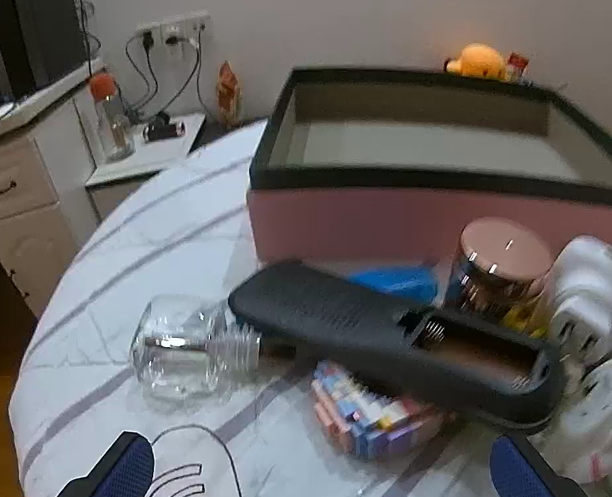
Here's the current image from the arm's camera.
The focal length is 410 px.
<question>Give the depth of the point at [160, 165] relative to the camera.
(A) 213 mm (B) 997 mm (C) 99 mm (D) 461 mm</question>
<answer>B</answer>
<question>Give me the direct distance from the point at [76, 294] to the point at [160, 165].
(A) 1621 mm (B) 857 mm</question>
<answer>B</answer>
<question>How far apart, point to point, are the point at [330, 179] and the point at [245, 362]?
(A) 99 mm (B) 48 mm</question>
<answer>A</answer>
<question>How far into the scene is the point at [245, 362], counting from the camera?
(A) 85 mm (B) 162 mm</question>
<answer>B</answer>
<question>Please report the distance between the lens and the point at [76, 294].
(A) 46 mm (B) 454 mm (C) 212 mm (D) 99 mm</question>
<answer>C</answer>
